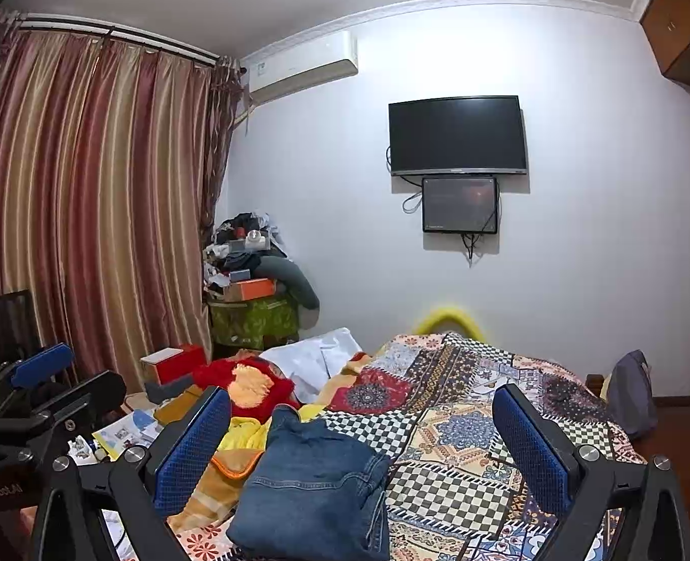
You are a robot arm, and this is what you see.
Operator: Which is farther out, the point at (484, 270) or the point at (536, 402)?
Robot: the point at (484, 270)
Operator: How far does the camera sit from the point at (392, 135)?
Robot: Roughly 1.62 m.
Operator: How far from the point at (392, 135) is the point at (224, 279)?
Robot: Approximately 1.30 m.
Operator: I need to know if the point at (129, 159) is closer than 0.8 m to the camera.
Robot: nope
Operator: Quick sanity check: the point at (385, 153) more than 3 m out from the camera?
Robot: nope
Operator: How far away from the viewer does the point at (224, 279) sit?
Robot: 1.79 m from the camera.
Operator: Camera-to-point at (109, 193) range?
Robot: Maybe 1.35 m.
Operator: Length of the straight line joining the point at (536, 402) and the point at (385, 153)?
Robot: About 1.55 m.
